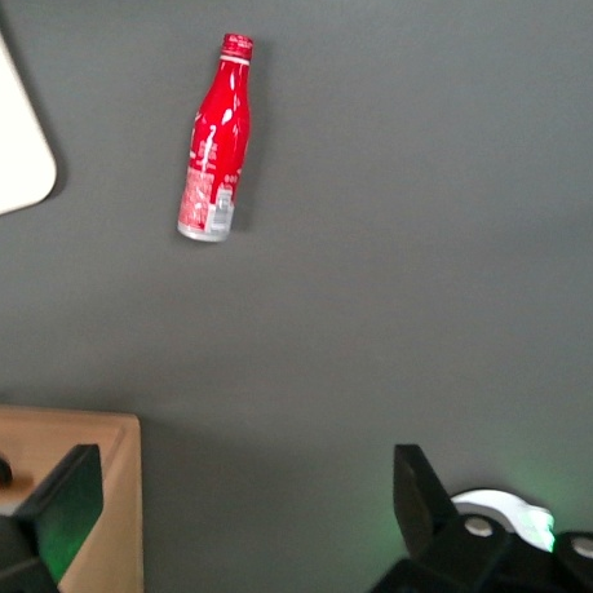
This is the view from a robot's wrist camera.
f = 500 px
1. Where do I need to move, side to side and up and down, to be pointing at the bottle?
1.5 inches left, 6.4 inches up
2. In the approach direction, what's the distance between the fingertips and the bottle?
about 12.3 inches
